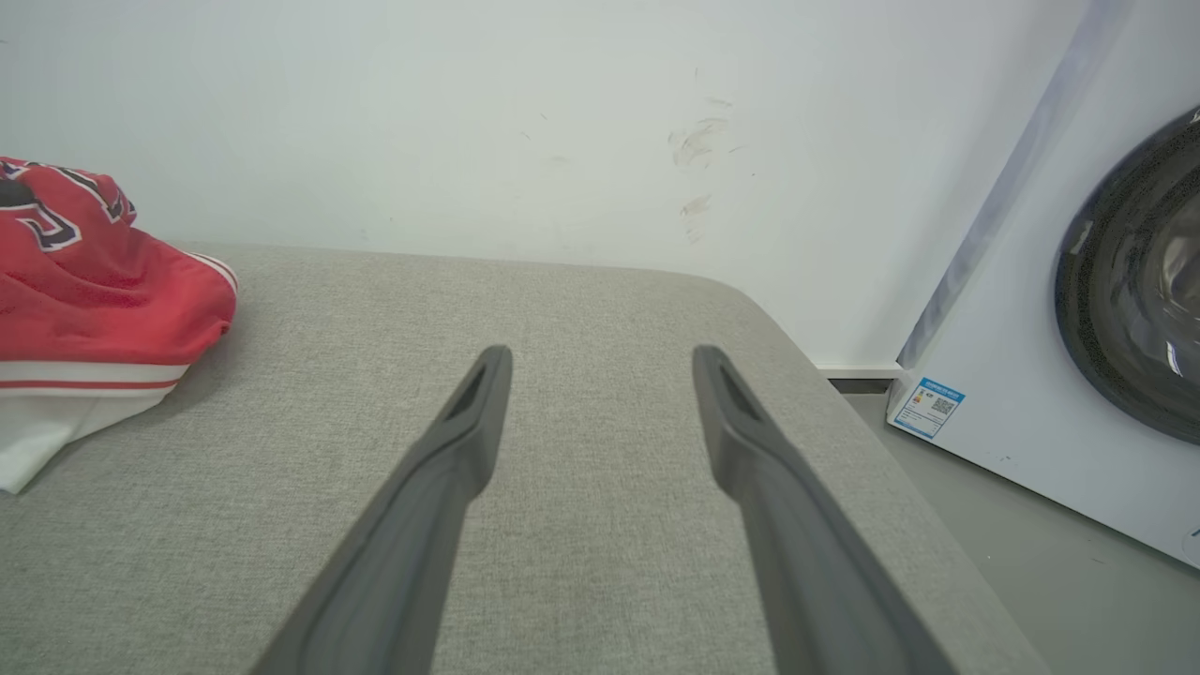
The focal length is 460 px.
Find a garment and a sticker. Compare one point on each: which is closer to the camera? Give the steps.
Garment: at (118, 303), depth ≈ 23.0 cm
Sticker: at (931, 404), depth ≈ 77.0 cm
Compare the depths: 23.0 < 77.0
Closer to the camera: garment
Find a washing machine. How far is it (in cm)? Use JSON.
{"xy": [1047, 387], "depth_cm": 67.1}
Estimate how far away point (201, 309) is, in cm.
25.5
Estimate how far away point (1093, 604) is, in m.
0.581
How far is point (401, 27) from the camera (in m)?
0.508
